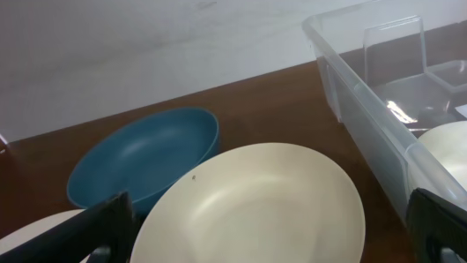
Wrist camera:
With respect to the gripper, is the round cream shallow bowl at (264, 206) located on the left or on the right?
left

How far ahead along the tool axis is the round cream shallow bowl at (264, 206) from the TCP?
approx. 16.1 cm

